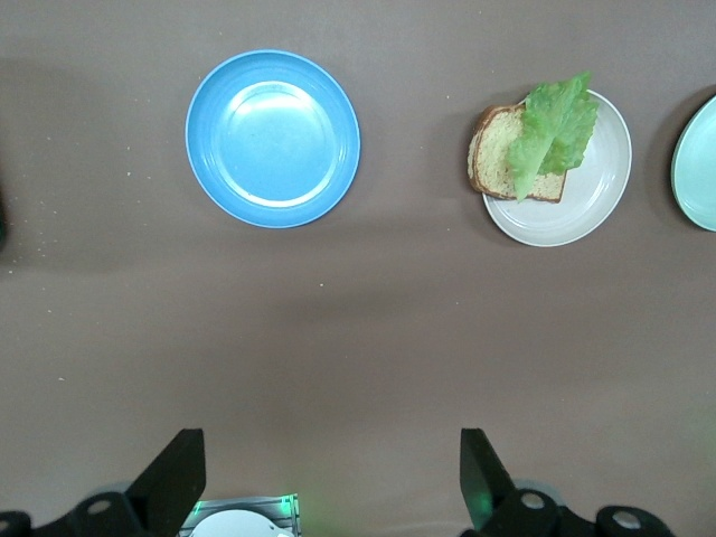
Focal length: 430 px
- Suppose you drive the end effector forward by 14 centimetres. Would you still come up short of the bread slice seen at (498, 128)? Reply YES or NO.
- YES
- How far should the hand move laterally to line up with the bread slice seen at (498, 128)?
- Right by 16.6 centimetres
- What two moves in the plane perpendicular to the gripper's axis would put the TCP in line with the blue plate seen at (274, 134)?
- Left by 9.4 centimetres, up by 19.5 centimetres
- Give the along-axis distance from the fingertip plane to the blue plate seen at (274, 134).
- About 36.7 centimetres
